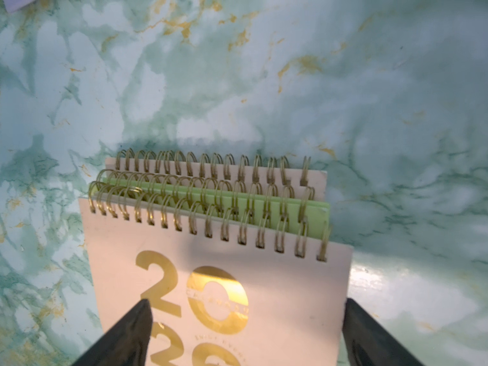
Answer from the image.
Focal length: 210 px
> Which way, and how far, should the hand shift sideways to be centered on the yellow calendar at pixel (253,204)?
Right 0.6 centimeters
